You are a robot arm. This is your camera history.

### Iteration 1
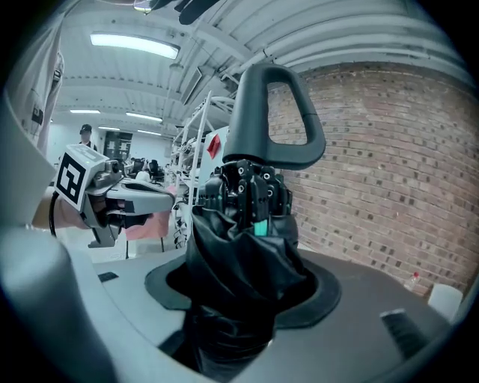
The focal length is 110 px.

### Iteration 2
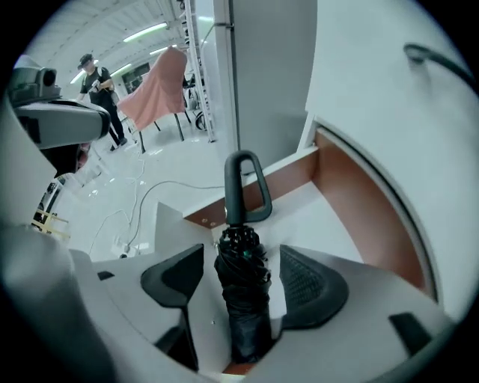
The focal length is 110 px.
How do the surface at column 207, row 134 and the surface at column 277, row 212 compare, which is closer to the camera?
surface at column 277, row 212
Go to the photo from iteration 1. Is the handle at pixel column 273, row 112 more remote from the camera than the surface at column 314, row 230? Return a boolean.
true
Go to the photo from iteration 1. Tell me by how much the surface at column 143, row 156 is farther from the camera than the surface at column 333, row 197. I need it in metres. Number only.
3.834
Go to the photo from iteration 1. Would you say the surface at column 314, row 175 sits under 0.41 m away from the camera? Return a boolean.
false
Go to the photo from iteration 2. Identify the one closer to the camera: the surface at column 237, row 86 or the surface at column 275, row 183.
surface at column 275, row 183
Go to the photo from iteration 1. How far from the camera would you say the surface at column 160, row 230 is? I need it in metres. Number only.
1.214
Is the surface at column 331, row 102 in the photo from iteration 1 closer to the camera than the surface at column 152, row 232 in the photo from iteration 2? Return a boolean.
false
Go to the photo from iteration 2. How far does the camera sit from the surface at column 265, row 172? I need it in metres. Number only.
0.183
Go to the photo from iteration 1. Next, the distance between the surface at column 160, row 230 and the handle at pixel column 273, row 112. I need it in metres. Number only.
1.992
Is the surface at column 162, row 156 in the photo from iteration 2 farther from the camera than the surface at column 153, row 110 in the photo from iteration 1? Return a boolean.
false
